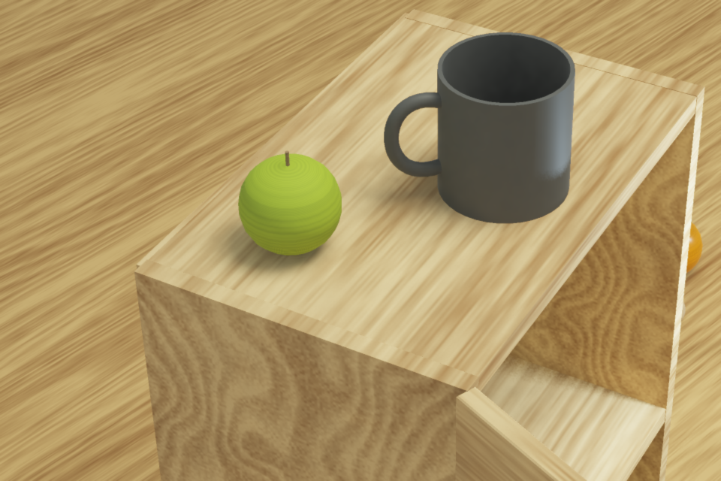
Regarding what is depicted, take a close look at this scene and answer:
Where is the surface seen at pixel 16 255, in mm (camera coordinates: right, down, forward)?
(-405, 18, 2184)

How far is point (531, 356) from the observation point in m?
1.534

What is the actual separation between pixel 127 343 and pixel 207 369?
887mm

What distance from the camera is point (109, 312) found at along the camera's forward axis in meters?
2.097

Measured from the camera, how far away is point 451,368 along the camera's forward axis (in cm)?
108.4

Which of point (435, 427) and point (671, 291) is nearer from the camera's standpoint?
point (435, 427)

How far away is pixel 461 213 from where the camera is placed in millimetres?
1204

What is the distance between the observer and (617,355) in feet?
4.864

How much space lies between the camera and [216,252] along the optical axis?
3.869 ft

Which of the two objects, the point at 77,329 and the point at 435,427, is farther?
the point at 77,329

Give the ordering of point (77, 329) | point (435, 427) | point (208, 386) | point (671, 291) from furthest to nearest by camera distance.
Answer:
point (77, 329) > point (671, 291) > point (208, 386) > point (435, 427)

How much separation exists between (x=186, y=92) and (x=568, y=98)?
4.425ft

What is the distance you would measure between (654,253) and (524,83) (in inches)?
9.52

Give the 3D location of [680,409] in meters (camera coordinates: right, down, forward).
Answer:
(0.336, 0.178, 1.943)

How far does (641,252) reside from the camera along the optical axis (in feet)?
4.630

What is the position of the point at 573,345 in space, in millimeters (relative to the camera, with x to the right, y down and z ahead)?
(173, 85, 1502)

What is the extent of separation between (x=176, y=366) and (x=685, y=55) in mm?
1452

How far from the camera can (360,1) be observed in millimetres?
2635

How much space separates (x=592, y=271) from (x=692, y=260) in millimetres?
667

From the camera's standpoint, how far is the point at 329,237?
116.8 cm

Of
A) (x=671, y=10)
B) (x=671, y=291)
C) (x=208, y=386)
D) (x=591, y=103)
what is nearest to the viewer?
(x=208, y=386)

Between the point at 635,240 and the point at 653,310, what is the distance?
2.53 inches
